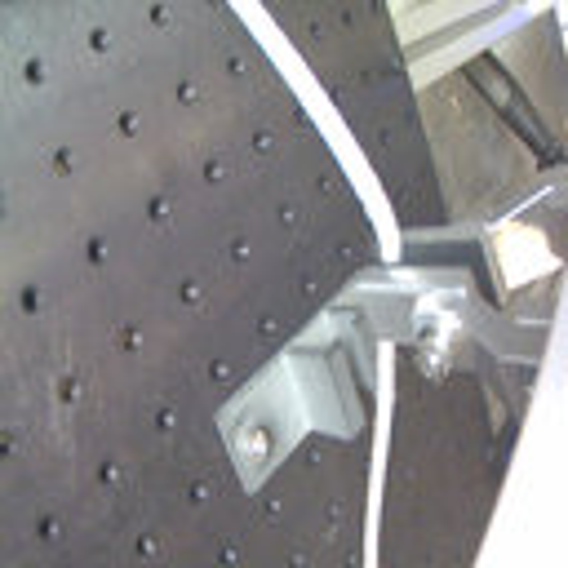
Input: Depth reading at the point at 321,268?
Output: 20 cm
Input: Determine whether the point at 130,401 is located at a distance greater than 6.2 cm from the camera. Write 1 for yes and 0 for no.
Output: 1
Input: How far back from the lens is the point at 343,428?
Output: 17 cm
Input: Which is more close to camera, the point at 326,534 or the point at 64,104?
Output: the point at 64,104
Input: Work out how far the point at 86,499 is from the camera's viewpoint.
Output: 14 cm
